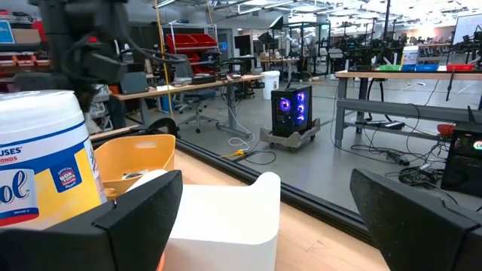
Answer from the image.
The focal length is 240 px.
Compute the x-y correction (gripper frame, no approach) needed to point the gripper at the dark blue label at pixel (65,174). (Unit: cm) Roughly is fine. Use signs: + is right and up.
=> (-13, -3)
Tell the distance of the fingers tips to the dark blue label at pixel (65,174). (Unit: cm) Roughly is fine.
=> 14
